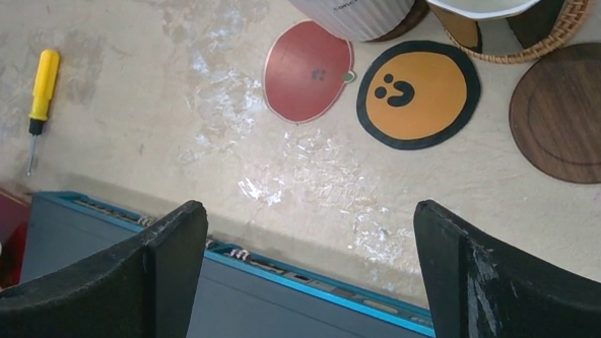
Q: Which way does the cork coaster at <529, 56> need to move, left or right, to be horizontally centred in the photo?
A: left
Q: Moving forward 3 in, would the gripper's fingertips stop short of the cork coaster at <529, 56>?
A: yes
